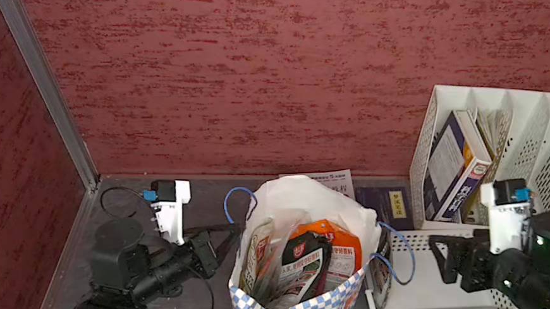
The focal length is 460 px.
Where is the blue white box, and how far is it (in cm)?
(459, 158), 98.6 cm
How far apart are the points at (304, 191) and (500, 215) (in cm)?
37.7
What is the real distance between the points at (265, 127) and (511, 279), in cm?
74.2
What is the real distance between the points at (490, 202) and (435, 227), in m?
0.496
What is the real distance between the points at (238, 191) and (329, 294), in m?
0.211
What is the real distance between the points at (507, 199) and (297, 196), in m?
0.410
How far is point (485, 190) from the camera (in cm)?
58.7
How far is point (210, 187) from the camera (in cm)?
121.8
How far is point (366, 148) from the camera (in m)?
1.198
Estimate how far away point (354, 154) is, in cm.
121.0
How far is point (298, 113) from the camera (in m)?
1.108
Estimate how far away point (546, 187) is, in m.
1.150
